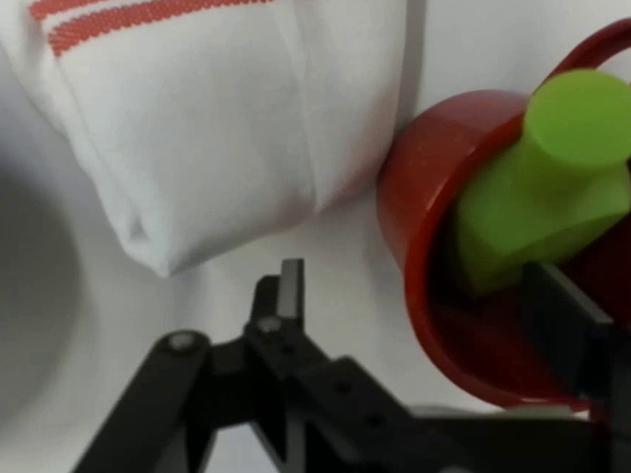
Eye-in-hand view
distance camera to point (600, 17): 19.8 centimetres
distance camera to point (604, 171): 12.1 centimetres
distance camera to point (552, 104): 12.3 centimetres
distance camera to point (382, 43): 16.8 centimetres
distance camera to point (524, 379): 16.3 centimetres
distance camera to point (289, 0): 15.7 centimetres
